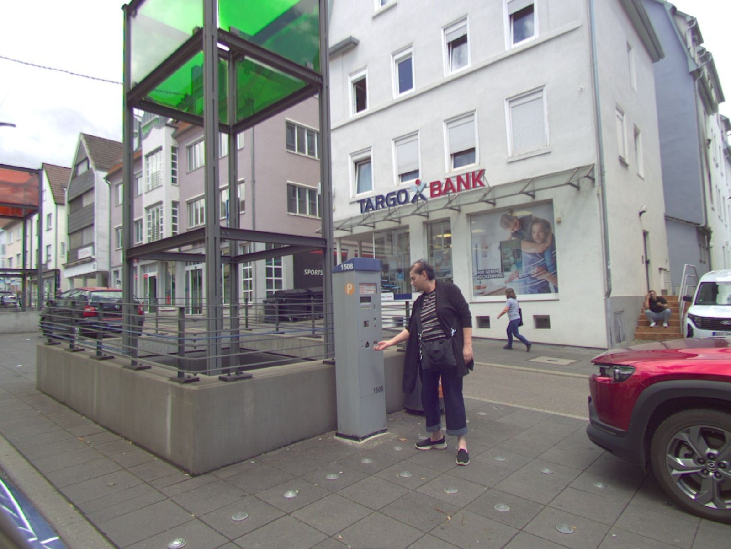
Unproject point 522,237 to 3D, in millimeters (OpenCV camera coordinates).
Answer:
(4244, -976, 12223)

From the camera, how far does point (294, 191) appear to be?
24769 millimetres

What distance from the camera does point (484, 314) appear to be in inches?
503

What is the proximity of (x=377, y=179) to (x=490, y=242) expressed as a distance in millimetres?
4804

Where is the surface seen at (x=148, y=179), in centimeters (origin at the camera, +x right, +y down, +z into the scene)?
(-1278, -544, 2715)

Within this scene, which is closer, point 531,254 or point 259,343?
point 259,343

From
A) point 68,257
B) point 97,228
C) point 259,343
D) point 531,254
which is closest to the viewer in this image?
point 259,343

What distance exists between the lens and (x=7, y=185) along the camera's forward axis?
1788 centimetres

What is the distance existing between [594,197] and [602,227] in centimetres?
72

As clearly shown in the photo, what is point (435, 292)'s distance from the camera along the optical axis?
4.00 metres

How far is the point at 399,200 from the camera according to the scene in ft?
46.4

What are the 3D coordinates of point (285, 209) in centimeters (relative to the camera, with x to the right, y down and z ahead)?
(-380, -298, 2170)

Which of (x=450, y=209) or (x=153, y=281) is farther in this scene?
(x=153, y=281)

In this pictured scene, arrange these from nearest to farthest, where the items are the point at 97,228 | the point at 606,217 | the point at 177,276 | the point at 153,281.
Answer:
the point at 606,217 → the point at 177,276 → the point at 153,281 → the point at 97,228

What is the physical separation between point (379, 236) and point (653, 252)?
9302 mm

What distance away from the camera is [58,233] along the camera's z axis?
138 ft

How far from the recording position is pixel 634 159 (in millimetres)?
14244

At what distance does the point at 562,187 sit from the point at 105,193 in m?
34.7

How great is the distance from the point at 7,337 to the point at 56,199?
1383 inches

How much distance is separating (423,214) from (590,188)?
475cm

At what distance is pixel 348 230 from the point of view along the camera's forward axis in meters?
16.5

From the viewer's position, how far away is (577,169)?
1109cm
